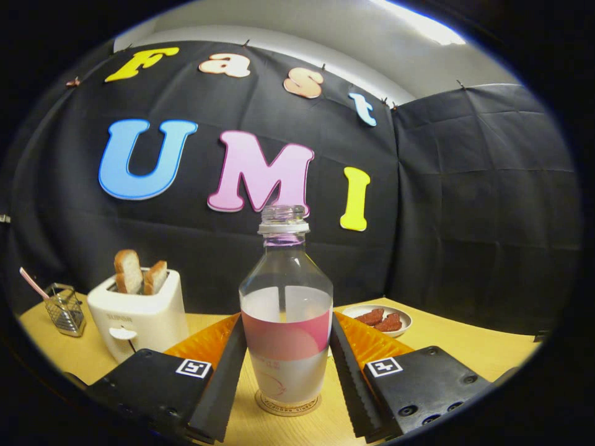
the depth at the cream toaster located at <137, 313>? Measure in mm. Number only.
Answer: 145
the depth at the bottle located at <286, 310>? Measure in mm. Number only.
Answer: 100
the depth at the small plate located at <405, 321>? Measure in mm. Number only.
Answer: 441
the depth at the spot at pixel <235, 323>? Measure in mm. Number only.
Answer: 119
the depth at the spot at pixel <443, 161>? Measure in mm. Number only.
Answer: 860
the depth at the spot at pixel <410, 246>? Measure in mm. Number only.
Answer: 969
